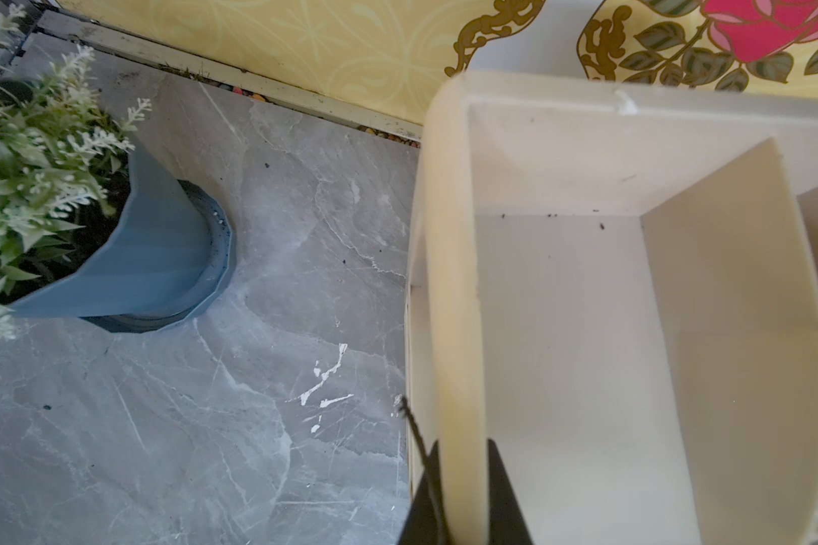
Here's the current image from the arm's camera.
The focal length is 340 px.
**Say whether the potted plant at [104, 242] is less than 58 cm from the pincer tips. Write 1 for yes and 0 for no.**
1

